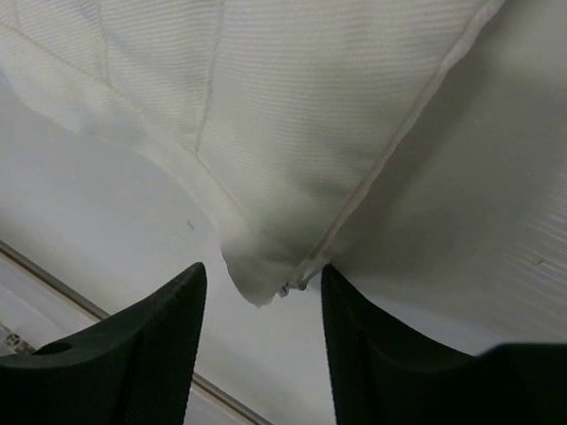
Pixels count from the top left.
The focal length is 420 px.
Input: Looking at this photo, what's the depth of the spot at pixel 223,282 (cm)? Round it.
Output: 20
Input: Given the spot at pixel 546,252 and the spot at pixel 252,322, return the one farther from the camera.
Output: spot at pixel 252,322
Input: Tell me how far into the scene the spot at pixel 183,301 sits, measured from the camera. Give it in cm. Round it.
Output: 11
